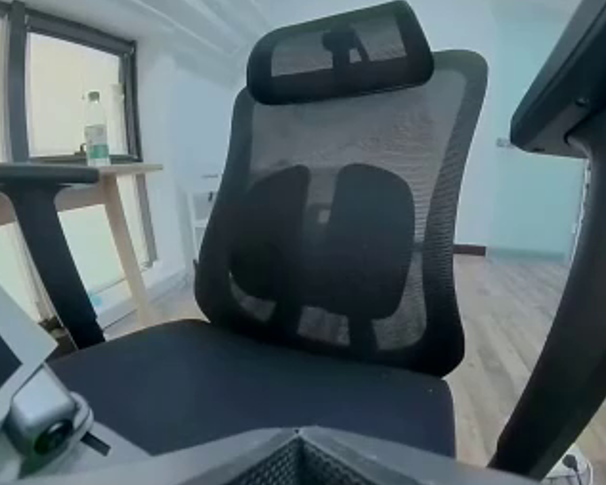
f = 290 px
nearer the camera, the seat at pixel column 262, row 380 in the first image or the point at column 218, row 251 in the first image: The seat at pixel column 262, row 380 in the first image.
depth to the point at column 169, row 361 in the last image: 36.6 cm.
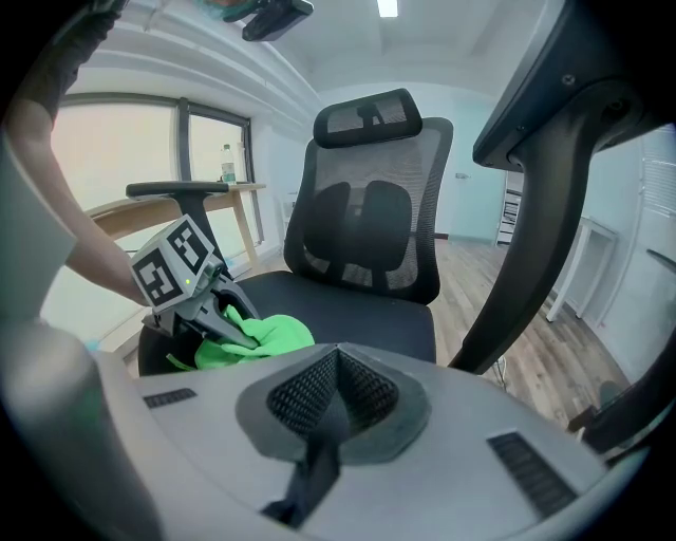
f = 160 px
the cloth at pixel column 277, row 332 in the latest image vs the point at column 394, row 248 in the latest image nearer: The cloth at pixel column 277, row 332 in the latest image.
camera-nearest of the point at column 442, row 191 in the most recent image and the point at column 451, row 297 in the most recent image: The point at column 451, row 297 in the most recent image.
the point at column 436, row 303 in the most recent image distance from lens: 96.8 cm.
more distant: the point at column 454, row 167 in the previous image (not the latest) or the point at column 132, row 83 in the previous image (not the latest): The point at column 132, row 83 in the previous image (not the latest).
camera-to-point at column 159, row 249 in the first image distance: 225.6 cm.
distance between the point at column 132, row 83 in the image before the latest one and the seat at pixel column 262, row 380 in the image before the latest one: 247.2 cm.
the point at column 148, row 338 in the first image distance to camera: 42.2 cm.
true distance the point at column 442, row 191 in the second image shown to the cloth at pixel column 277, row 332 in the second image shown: 290.5 cm.
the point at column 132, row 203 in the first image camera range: 211.4 cm.
